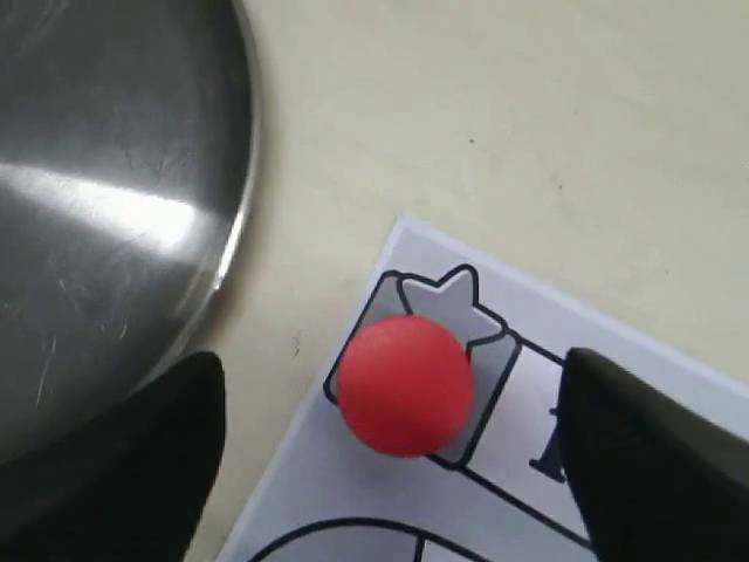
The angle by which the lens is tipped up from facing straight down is 10 deg.
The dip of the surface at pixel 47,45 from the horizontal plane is 2 deg.
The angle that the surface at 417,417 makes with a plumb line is 87 deg.
